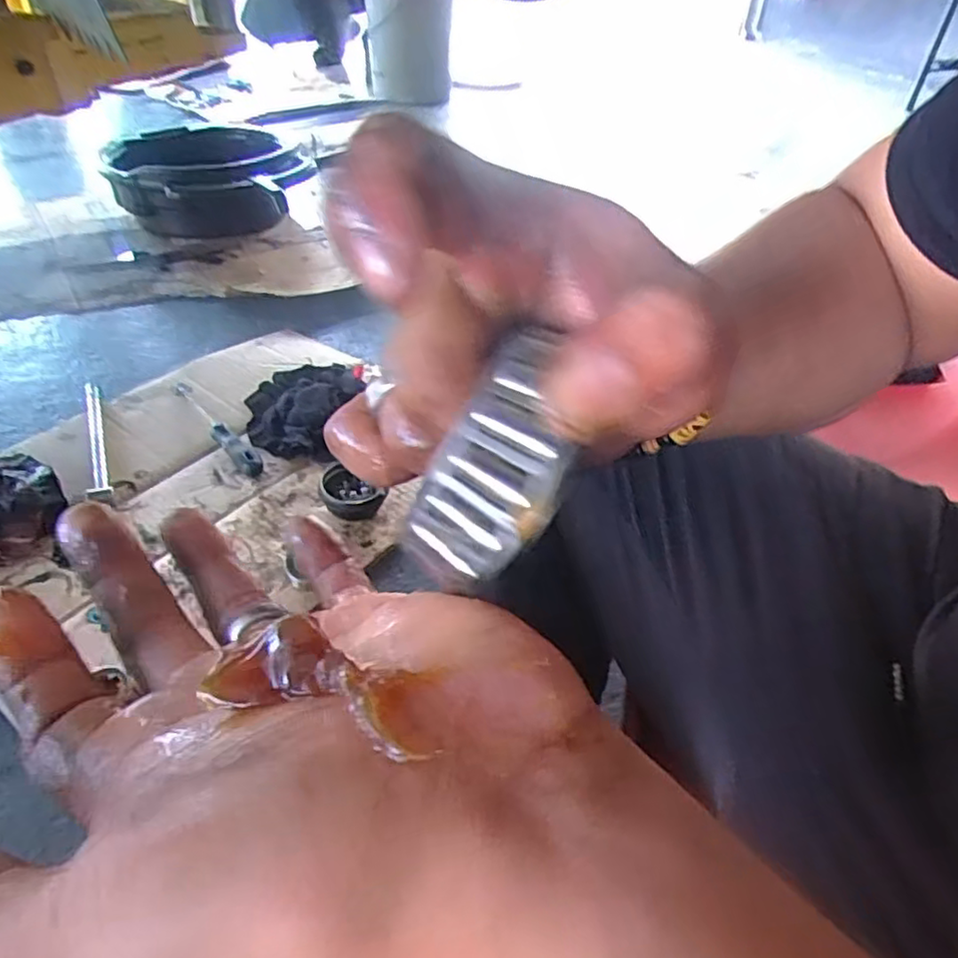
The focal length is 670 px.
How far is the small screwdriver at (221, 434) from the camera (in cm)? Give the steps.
Edges: (175, 389), (261, 475)
True span parallel to the image plane ≈ 15.1 cm
Span in pixels = sqrt((261 - 175)^2 + (475 - 389)^2) = 122 px
Distance = focal length * true span / span in pixels = 670 * 15.1 / 122 = 82.9 cm
